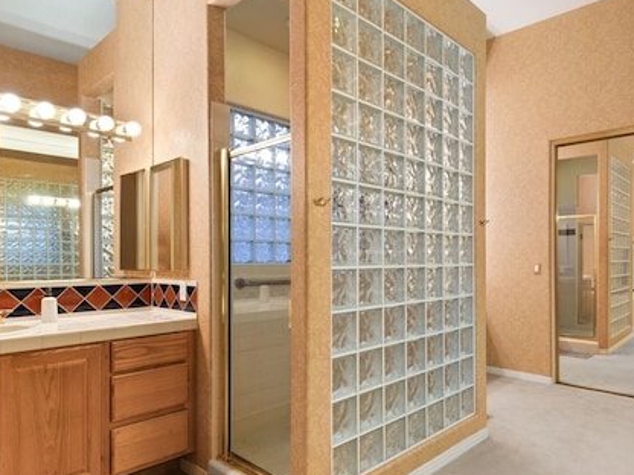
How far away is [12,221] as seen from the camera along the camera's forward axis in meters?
2.41

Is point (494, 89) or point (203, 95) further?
point (494, 89)

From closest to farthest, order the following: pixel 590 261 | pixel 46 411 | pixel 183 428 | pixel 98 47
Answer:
pixel 46 411
pixel 183 428
pixel 98 47
pixel 590 261

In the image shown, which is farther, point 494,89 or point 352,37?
point 494,89

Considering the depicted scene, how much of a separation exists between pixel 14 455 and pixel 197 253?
1.19 metres

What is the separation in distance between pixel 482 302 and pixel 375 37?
1.73 meters

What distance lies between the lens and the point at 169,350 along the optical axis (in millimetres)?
2306

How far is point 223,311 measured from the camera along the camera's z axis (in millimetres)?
2374

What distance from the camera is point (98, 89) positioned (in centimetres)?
277

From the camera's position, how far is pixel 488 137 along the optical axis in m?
4.53

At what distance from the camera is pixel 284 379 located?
2671mm

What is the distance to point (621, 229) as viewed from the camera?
12.0ft

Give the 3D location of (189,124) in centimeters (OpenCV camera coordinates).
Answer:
(-70, -62, 252)

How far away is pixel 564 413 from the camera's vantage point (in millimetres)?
3260

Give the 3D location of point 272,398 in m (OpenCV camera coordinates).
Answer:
(-0.27, 0.97, 2.65)

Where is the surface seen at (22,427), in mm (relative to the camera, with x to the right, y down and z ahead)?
(-1192, 771, 1805)

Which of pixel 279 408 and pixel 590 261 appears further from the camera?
pixel 590 261

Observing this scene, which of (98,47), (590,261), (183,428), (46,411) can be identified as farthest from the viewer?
(590,261)

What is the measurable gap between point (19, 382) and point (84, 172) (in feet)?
4.41

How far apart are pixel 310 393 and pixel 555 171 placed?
341cm

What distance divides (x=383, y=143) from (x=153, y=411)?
175 cm

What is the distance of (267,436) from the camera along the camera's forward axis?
258cm

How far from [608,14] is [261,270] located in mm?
3598
